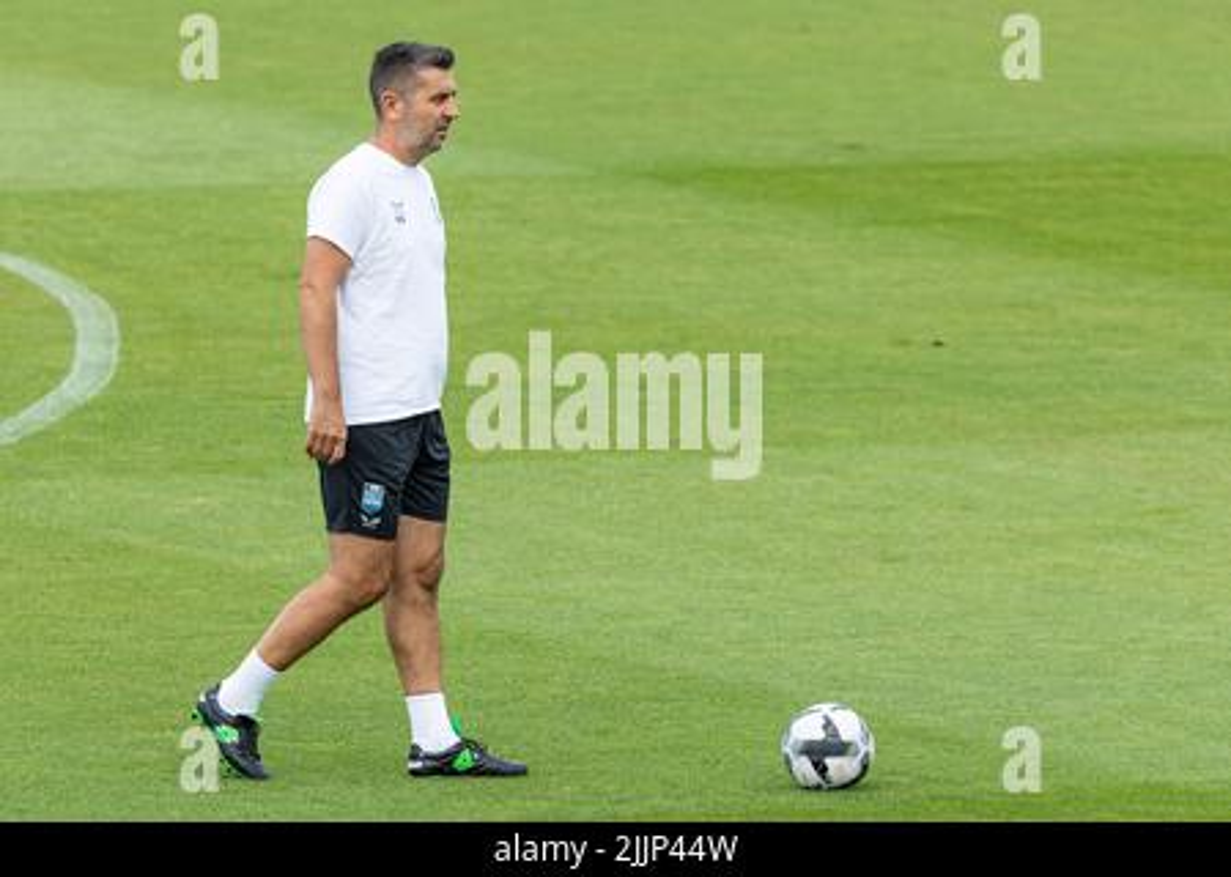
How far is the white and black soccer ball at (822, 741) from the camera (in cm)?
1150.0
